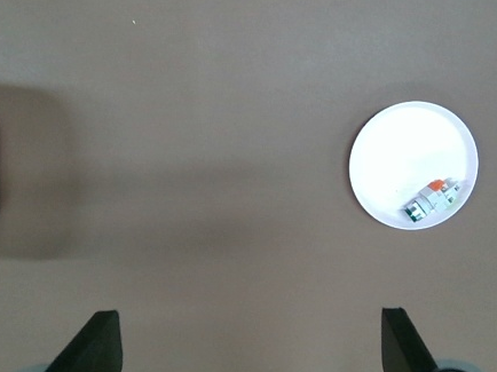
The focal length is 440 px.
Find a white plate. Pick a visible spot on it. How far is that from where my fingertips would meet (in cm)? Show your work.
Where the fingertips would meet: at (251, 317), depth ≈ 16.4 cm
White plate: at (413, 143), depth ≈ 63.8 cm
Ahead = object depth - fingertip depth = 63.8 - 16.4 = 47.4 cm
Right of the fingertips ≈ 20.2 cm
Down from the fingertips ≈ -7.8 cm
Total distance = √(ahead² + right² + down²) = √(47.4² + 20.2² + (-7.8)²) = 52.1 cm
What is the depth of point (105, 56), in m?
0.622
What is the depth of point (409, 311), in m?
0.672
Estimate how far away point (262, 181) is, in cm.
64.6
